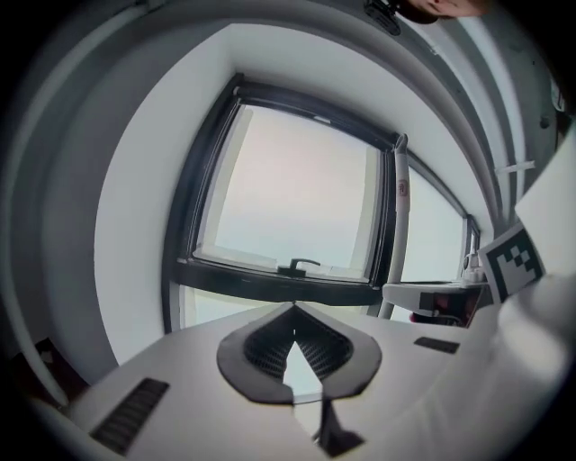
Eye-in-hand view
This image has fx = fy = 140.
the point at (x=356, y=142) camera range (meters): 0.61
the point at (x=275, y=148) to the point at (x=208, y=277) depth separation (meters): 0.11
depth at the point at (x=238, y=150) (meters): 0.50
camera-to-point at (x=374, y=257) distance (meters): 0.58
